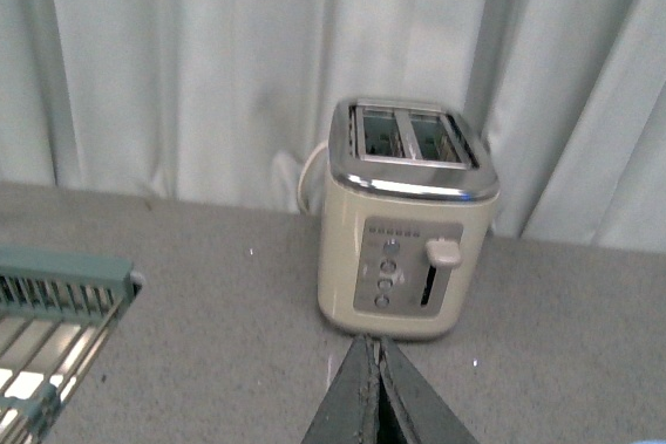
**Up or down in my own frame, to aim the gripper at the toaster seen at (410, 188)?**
down

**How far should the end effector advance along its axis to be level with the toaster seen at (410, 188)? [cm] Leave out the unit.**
27.9

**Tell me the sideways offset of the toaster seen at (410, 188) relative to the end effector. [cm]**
right by 6.2

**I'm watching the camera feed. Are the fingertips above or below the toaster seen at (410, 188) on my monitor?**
below

